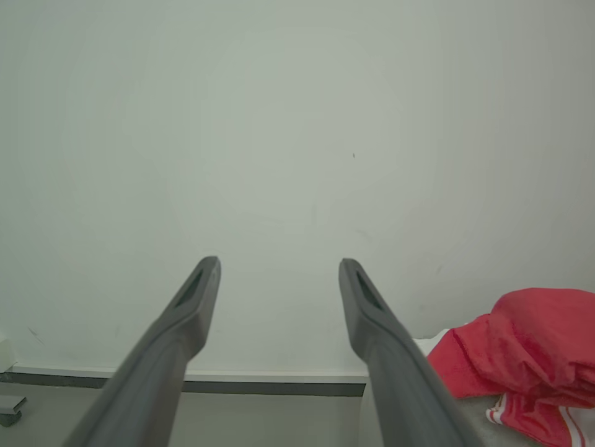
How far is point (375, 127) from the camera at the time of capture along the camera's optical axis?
598 mm

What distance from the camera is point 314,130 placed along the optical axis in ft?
1.992

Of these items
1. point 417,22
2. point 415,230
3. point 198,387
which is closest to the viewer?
point 417,22

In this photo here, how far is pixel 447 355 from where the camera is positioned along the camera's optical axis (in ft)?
1.124

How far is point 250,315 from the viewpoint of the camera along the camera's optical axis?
2.359 ft

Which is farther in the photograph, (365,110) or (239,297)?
(239,297)

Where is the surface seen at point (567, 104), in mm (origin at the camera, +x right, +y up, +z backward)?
(484, 213, -563)

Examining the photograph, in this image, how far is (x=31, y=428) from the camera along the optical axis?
2.203 feet

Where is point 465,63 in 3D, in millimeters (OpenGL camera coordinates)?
(294, 281, -560)

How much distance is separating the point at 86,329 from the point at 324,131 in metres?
0.789

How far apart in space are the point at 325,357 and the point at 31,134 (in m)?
0.849

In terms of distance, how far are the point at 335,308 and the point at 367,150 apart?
354mm

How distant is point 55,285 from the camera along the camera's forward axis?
73.6 cm

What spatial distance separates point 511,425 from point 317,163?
1.625ft

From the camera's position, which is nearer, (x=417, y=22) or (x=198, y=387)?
(x=417, y=22)

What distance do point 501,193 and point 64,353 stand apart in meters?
1.158

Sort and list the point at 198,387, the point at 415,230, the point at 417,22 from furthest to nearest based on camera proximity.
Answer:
the point at 198,387 → the point at 415,230 → the point at 417,22

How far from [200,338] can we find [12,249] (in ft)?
3.109

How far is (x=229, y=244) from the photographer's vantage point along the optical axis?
67.8 cm

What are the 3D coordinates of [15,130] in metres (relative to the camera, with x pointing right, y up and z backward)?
(-0.628, 0.208, -0.645)

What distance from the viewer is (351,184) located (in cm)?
62.8

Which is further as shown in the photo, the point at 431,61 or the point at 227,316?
the point at 227,316

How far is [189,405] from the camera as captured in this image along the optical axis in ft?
2.443
